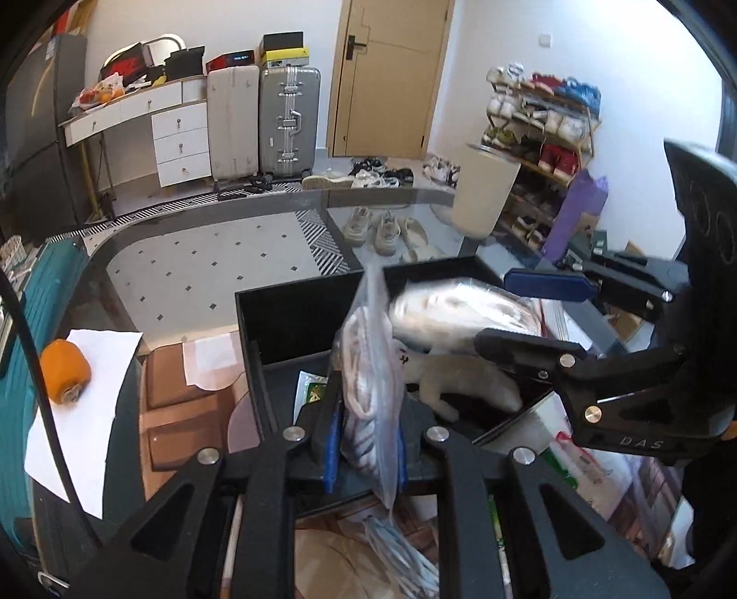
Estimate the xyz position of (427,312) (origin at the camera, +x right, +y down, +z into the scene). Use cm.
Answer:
(3.0, 0.3, 13.9)

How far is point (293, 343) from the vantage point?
186mm

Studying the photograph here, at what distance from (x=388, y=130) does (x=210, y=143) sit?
4.766ft

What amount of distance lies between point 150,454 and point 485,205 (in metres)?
0.455

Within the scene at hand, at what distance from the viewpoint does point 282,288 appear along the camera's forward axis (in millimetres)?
154

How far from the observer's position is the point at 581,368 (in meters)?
0.091

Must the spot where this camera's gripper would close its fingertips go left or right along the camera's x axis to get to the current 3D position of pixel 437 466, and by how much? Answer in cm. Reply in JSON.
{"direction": "right", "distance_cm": 2.0}

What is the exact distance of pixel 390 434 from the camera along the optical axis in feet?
0.285

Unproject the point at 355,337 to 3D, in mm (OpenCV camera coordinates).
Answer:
(-4, 11, 106)

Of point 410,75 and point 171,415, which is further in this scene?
point 410,75

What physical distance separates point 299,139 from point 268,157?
0.214 meters

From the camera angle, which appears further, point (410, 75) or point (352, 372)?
point (410, 75)

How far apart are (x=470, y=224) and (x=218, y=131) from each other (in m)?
1.554

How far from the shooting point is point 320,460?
72mm

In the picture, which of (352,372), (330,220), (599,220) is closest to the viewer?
(352,372)

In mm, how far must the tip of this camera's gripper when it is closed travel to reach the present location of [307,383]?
49

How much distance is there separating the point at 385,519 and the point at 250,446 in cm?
9.4

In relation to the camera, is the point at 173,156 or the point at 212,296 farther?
the point at 173,156

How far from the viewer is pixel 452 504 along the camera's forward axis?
0.169 ft

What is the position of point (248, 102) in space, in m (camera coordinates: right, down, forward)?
(-0.651, -1.121, 1.162)

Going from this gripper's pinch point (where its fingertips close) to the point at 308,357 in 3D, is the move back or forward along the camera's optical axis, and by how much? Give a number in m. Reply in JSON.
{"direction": "forward", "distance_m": 0.068}

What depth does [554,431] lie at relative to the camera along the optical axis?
0.586 ft

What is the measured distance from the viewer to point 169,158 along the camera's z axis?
1.177 m

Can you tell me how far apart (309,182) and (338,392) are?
151.1 centimetres

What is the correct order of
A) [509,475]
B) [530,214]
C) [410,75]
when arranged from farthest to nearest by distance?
[410,75]
[530,214]
[509,475]

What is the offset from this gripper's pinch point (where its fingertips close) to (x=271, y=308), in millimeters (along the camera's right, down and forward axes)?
(-56, -33, 29)

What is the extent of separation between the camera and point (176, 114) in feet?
3.347
